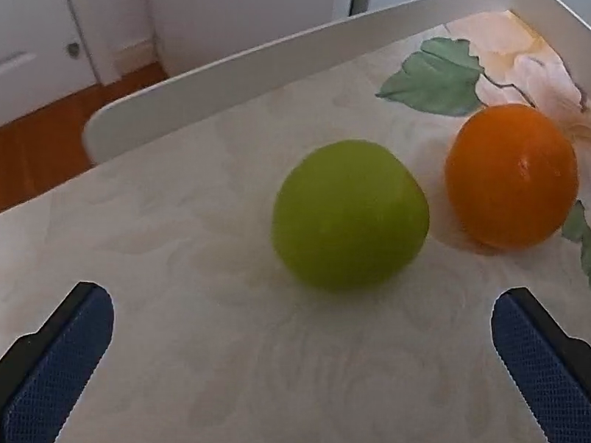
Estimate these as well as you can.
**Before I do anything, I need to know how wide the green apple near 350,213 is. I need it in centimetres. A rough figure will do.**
5 cm

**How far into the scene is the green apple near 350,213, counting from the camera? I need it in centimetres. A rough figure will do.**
14 cm

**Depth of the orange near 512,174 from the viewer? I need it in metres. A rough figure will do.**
0.15 m

